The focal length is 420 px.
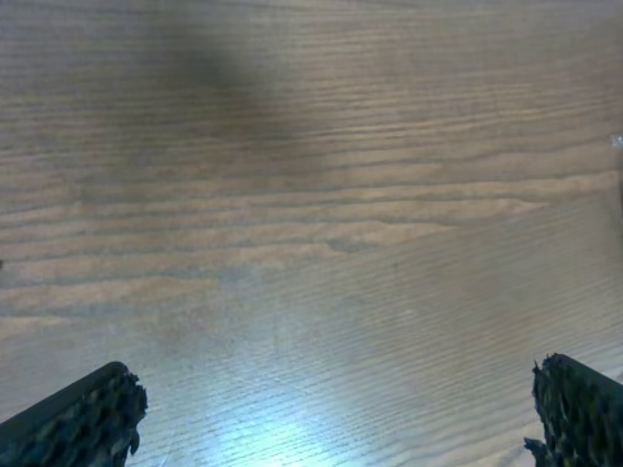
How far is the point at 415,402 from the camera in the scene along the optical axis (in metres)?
0.304

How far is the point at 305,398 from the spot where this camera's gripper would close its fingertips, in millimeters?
205

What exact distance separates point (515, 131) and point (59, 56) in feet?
1.154

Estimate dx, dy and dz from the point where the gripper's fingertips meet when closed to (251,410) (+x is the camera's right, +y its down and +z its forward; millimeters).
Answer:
(-44, 81, 179)

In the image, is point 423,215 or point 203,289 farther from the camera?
point 423,215

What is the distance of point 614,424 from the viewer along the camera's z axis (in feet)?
0.218

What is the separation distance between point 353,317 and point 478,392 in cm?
11.9

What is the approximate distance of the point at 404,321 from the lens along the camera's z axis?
31.0 centimetres

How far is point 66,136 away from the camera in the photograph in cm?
26.8

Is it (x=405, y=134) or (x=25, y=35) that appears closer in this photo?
(x=25, y=35)

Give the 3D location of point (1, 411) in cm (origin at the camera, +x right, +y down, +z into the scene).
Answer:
(-17.0, 9.8, 24.1)

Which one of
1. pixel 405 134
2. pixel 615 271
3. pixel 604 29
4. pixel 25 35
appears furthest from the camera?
pixel 604 29

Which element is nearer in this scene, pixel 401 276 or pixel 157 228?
pixel 157 228

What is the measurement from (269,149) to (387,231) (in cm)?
10.6

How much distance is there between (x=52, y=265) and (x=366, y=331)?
0.204m

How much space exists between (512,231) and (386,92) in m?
0.156

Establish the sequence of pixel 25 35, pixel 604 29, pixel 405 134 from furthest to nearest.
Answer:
pixel 604 29 > pixel 405 134 > pixel 25 35

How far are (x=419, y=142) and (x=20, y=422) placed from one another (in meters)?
0.314

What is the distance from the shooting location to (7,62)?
0.265 m

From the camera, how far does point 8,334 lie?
247 mm

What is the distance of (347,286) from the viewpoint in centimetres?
30.2

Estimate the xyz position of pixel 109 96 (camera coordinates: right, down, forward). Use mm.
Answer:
(-129, -88, 278)

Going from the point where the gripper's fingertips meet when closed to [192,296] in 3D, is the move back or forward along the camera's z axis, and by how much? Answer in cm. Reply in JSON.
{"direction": "forward", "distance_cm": 17.9}

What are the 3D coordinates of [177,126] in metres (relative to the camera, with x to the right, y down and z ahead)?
(-0.089, -0.071, 0.286)

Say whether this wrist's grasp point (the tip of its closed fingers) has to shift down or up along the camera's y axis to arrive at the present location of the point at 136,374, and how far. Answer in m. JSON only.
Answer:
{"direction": "down", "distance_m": 0.051}

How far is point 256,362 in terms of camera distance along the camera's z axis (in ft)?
0.916

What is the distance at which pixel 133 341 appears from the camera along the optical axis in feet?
0.860
